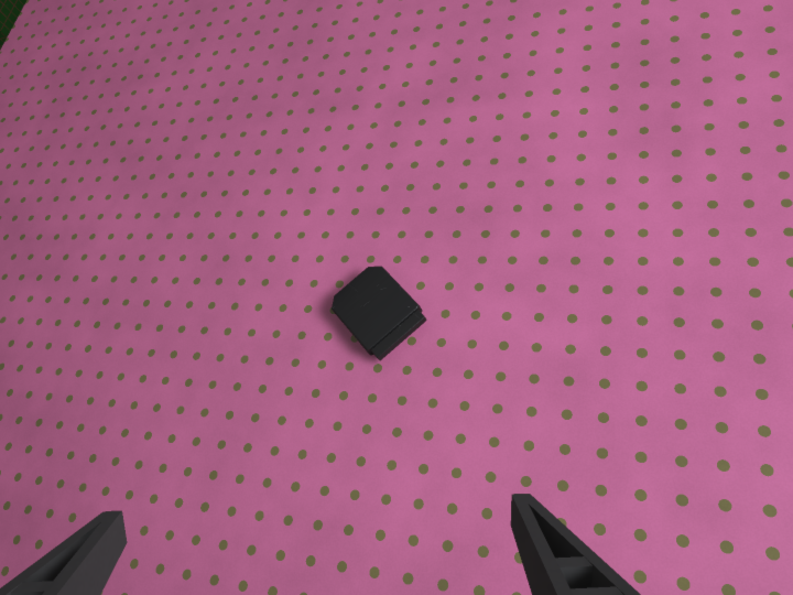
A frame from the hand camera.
jaws-to-point at [293, 132] translation (cm) ... 4.4 to the left, 5.7 up and 36.2 forward
the plug side-to-side offset from the gripper axis (cm) ... 1.1 to the right
the point at [443, 486] left/right of gripper ... right
end effector to the plug axial (cm) ... 24.3
the point at [368, 447] sideways correction (cm) ... 0.6 to the right
the point at [368, 447] depth along approach from the jaw tips (cm) ... 20.3
